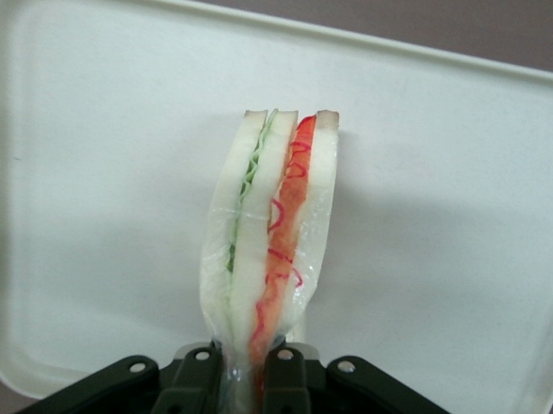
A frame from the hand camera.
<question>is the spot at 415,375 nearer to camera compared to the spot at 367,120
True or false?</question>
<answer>false</answer>
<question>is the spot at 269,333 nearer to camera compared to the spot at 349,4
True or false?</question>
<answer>true</answer>
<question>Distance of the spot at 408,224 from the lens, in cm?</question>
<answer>roughly 22.5 centimetres</answer>
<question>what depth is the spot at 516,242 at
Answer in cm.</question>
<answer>roughly 22.4 centimetres</answer>
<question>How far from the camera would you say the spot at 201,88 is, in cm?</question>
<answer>roughly 21.3 centimetres</answer>
